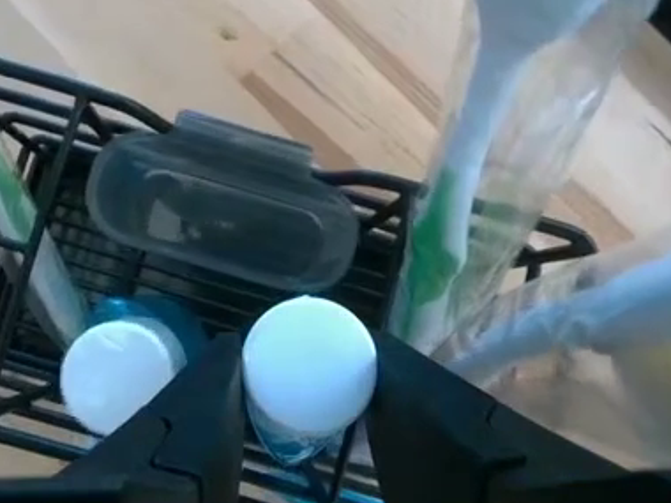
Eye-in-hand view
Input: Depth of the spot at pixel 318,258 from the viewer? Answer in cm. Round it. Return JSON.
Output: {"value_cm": 12}
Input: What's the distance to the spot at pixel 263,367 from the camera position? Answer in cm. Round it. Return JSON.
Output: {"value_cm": 9}
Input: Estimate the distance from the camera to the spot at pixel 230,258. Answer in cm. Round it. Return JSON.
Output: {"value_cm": 12}
